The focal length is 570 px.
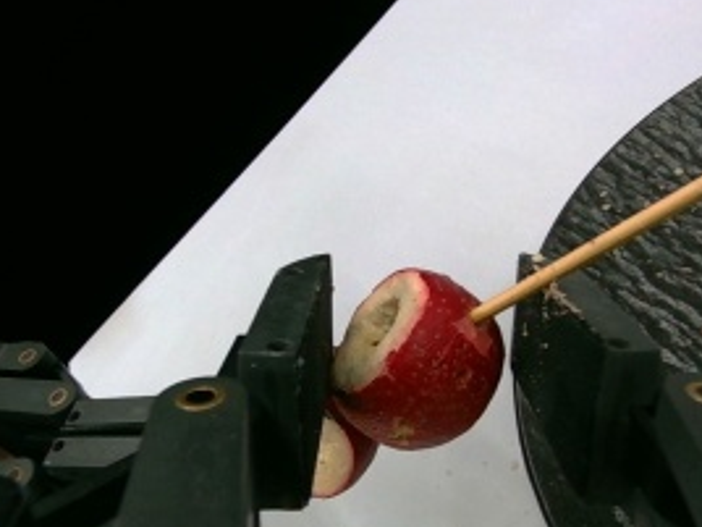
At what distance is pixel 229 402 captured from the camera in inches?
2.79

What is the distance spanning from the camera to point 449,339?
0.091 meters

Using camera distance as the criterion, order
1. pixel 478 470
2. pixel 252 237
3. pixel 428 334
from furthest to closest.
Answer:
pixel 252 237 → pixel 478 470 → pixel 428 334

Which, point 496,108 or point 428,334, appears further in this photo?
point 496,108

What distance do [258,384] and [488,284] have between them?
0.170 m

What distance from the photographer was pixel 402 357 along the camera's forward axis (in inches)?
3.60

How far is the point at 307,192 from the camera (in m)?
0.381

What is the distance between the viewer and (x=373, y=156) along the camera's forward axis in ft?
1.159

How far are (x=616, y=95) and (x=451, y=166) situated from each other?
0.277 feet

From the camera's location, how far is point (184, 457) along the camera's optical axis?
6.2 cm

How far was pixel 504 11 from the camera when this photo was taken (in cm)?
35.2

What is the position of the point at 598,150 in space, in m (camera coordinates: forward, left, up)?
(0.233, -0.104, 0.047)

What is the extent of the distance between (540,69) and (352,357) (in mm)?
247

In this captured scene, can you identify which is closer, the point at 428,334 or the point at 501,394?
the point at 428,334

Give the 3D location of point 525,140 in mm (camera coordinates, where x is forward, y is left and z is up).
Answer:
(268, -83, 59)

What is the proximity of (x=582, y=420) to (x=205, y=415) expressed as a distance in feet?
0.165

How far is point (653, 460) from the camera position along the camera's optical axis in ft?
0.217

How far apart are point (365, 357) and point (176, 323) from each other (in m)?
0.325

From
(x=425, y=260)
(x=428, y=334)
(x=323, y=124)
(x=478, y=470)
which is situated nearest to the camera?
(x=428, y=334)

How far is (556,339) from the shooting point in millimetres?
86

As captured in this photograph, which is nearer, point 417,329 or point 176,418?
point 176,418

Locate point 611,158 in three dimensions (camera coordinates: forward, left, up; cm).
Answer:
(19.2, -9.0, 3.6)

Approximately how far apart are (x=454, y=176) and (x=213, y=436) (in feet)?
0.792
